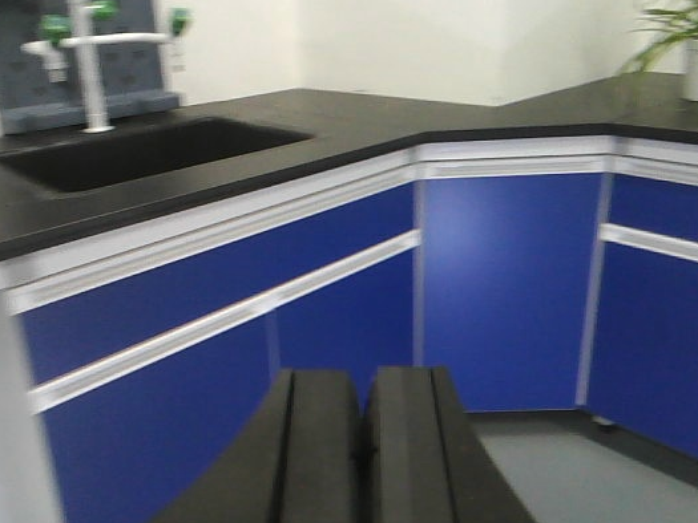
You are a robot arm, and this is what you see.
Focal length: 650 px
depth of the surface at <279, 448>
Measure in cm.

Approximately 9.7 centimetres

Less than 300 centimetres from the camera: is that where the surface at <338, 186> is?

Yes

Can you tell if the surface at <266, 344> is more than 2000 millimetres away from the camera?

No

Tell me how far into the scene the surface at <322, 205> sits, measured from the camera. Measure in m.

Approximately 1.167 metres

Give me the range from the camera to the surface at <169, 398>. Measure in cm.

Approximately 103.8 centimetres

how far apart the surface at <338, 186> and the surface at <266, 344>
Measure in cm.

Approximately 30.9 centimetres

